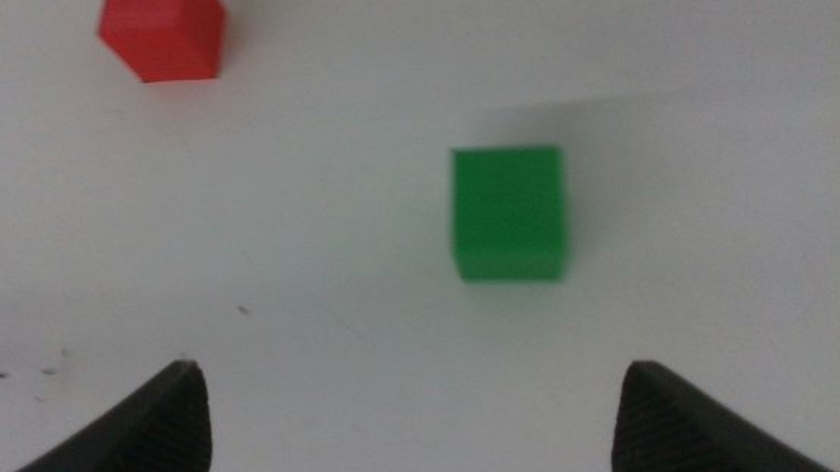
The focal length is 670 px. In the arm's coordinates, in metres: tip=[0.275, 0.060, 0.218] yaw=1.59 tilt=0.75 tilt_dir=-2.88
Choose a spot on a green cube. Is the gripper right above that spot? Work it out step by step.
Green cube: at (508, 211)
Where the gripper would land: (489, 464)
Gap right in the image ~ 0.017 m
Gap up in the image ~ 0.104 m
Image right, in the arm's axes = (cos(yaw), sin(yaw)) = (cos(1.59), sin(1.59)) = (-0.019, 1.000)
Image up, in the arm's axes = (-sin(yaw), cos(yaw)) = (-1.000, -0.019)
Move = gap right * image right + gap up * image up = 0.017 * (-0.019, 1.000) + 0.104 * (-1.000, -0.019) = (-0.104, 0.015) m
New position = tip + move = (0.275, 0.060) + (-0.104, 0.015) = (0.171, 0.075) m
Distance to move = sqrt((-0.104)**2 + 0.015**2) = 0.105 m
Lined up (within 0.02 m)? 0.105 >= 0.02, so no
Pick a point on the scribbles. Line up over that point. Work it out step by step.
Scribbles: at (21, 361)
Where the gripper would land: (489, 464)
Gap right in the image ~ -0.254 m
Gap up in the image ~ 0.054 m
Image right, in the arm's axes = (cos(yaw), sin(yaw)) = (cos(1.59), sin(1.59)) = (-0.019, 1.000)
Image up, in the arm's axes = (-sin(yaw), cos(yaw)) = (-1.000, -0.019)
Move = gap right * image right + gap up * image up = -0.254 * (-0.019, 1.000) + 0.054 * (-1.000, -0.019) = (-0.049, -0.255) m
New position = tip + move = (0.275, 0.060) + (-0.049, -0.255) = (0.226, -0.195) m
Distance to move = sqrt((-0.049)**2 + (-0.255)**2) = 0.260 m
Lined up before moving (within 0.02 m)? 0.260 >= 0.02, so no
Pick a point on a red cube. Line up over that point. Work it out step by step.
Red cube: at (163, 23)
Where the gripper would land: (489, 464)
Gap right in the image ~ -0.160 m
Gap up in the image ~ 0.224 m
Image right, in the arm's axes = (cos(yaw), sin(yaw)) = (cos(1.59), sin(1.59)) = (-0.019, 1.000)
Image up, in the arm's axes = (-sin(yaw), cos(yaw)) = (-1.000, -0.019)
Move = gap right * image right + gap up * image up = -0.160 * (-0.019, 1.000) + 0.224 * (-1.000, -0.019) = (-0.221, -0.164) m
New position = tip + move = (0.275, 0.060) + (-0.221, -0.164) = (0.054, -0.104) m
Distance to move = sqrt((-0.221)**2 + (-0.164)**2) = 0.275 m
Lined up before moving (within 0.02 m)? 0.275 >= 0.02, so no
